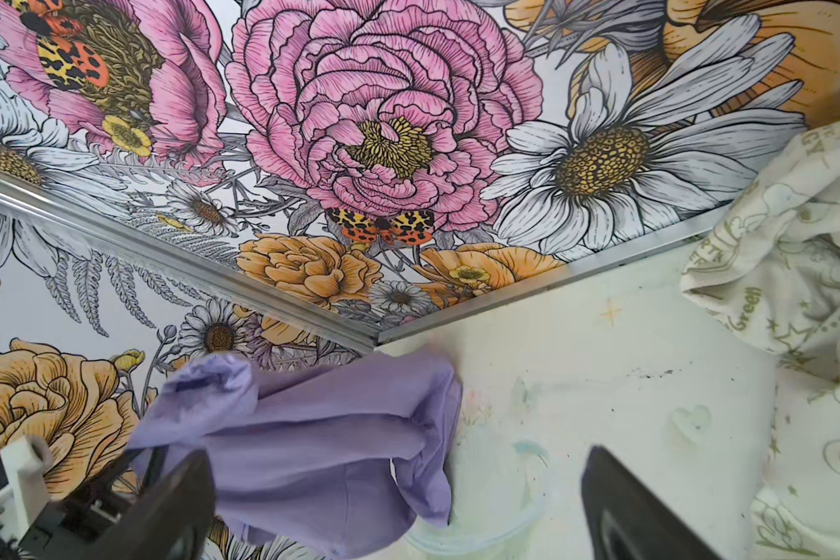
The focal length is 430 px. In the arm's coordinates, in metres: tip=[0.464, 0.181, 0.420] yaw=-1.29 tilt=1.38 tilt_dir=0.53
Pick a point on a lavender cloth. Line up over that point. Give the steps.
Lavender cloth: at (301, 434)
Where the gripper would land: below the image
Error right in the image ≈ -0.337 m
Error up in the image ≈ 0.145 m
Image right, in the arm's axes = (cos(yaw), sin(yaw)) = (cos(-1.29), sin(-1.29)) = (0.277, -0.961)
Image up, in the arm's axes = (-sin(yaw), cos(yaw)) = (0.961, 0.277)
Move = error right × image right + error up × image up = -0.337 × (0.277, -0.961) + 0.145 × (0.961, 0.277) = (0.046, 0.364) m
Goal = tip + move = (0.464, 0.181) + (0.046, 0.364) = (0.510, 0.545) m
Length of the move = √(0.046² + 0.364²) = 0.367 m
Already lined up (within 0.02 m)? 0.367 ≥ 0.02, so no
